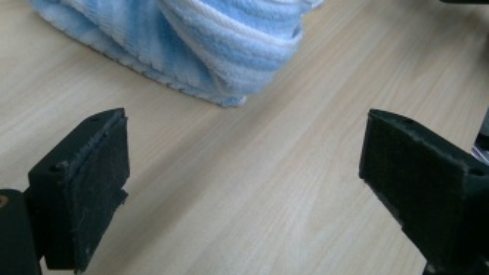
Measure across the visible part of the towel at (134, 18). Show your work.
Real size ≈ 12.5 cm
Opposite edges: (43, 18), (300, 18)
Size in the image = 300 − 43 = 257 px
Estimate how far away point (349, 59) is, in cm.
23.5
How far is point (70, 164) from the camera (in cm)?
6.7
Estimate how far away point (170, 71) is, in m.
0.163
